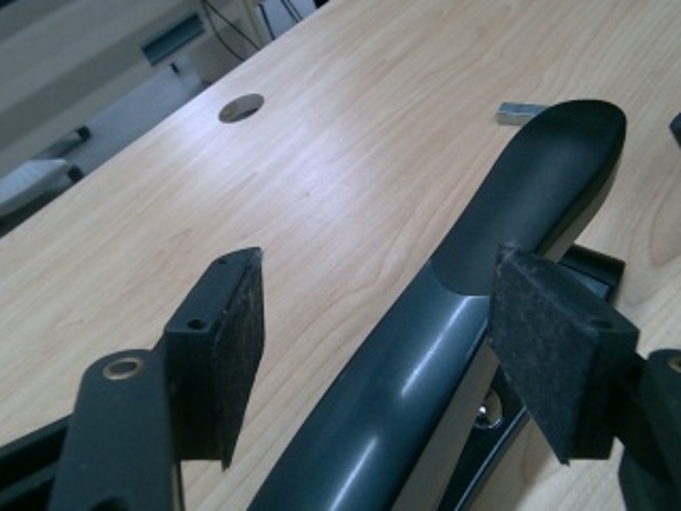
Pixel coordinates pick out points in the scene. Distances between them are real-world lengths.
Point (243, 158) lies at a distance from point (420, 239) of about 192 mm.
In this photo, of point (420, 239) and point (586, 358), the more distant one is point (420, 239).
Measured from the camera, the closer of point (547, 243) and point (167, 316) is point (547, 243).
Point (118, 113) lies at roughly 2016 mm from the camera.
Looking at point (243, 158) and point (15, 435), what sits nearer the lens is point (15, 435).
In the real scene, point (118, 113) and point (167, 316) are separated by 2036 mm, point to point.
